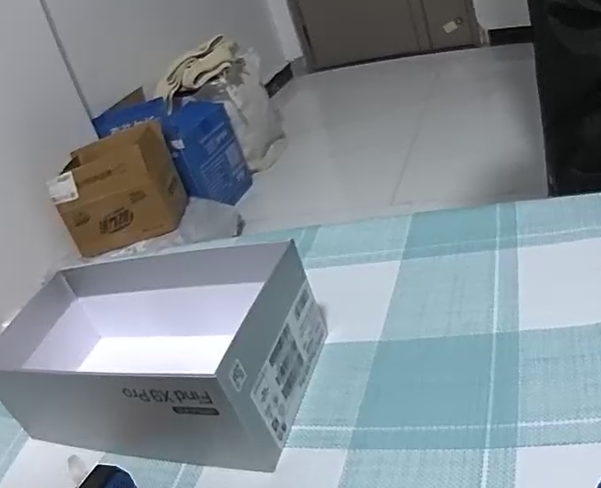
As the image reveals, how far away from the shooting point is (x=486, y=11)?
86.66 inches

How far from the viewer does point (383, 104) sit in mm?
1916

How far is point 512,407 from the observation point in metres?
0.216

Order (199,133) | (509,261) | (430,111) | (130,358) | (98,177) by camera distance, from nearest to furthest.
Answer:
(509,261) → (130,358) → (98,177) → (199,133) → (430,111)

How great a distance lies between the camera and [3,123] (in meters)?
1.125

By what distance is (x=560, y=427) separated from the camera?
19.7cm

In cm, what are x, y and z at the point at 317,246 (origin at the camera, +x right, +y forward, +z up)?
(1.2, 39.1, -0.2)

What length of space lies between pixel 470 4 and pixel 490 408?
2.385 metres

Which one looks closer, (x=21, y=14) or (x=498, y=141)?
(x=21, y=14)

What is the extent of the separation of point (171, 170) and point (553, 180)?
37.44 inches

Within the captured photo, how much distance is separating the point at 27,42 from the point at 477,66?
1637mm

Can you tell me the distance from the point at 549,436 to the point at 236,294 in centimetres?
18.3

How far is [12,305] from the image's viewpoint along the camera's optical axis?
1.124 metres

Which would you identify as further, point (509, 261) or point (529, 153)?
point (529, 153)

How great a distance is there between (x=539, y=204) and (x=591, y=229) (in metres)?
0.051

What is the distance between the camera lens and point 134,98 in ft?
5.148

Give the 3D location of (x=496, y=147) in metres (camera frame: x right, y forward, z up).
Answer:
(0.514, 1.382, 0.266)

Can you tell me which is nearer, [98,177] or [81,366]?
[81,366]

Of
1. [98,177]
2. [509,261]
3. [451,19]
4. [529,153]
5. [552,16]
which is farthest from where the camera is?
[451,19]

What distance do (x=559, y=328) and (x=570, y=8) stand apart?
0.293 meters

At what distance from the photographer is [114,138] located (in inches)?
49.63

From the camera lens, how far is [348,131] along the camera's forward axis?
1780 millimetres

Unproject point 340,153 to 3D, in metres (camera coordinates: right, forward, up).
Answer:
(0.117, 1.647, 0.277)
